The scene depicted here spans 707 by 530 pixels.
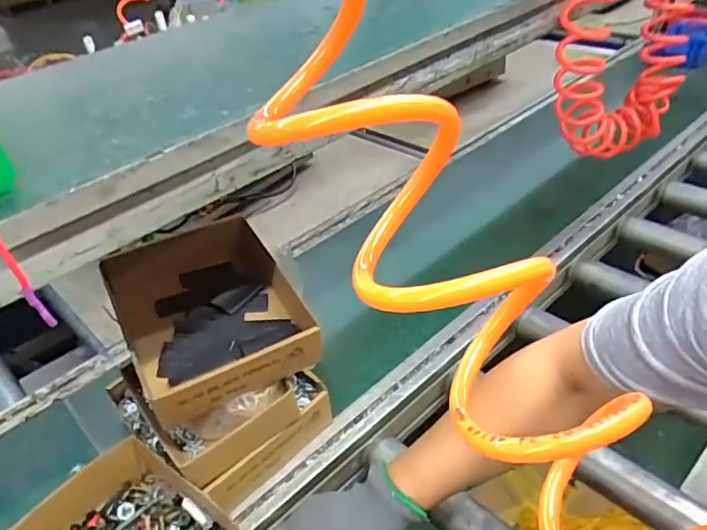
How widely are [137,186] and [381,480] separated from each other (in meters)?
0.298

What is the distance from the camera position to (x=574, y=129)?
0.770 meters

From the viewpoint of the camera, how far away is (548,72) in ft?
4.876

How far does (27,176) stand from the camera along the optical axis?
385 mm

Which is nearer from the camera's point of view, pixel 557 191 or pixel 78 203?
pixel 78 203

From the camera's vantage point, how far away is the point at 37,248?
379 mm

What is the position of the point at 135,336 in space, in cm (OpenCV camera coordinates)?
(-23.3, 7.6, 62.5)

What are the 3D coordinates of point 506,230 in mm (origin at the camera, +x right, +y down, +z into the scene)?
(277, -63, 1034)

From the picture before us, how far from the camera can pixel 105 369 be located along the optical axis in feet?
2.700

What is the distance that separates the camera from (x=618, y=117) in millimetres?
812

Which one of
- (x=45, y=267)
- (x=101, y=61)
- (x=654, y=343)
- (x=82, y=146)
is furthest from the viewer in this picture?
(x=101, y=61)

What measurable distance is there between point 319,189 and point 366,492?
0.719 meters

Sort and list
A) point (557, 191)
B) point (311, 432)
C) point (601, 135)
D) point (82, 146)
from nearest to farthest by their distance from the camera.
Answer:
point (82, 146) → point (311, 432) → point (601, 135) → point (557, 191)

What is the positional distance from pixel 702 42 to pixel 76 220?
1.497 meters

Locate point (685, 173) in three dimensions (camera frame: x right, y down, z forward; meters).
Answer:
(0.636, -0.176, 1.089)

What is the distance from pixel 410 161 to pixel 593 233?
0.427 metres

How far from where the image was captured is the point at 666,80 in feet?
2.522

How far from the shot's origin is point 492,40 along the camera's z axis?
2.018 ft

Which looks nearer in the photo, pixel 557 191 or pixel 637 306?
pixel 637 306

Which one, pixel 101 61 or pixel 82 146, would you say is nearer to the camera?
pixel 82 146

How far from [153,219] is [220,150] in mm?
71

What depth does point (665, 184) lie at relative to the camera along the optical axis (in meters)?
1.052

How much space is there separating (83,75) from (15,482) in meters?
0.483
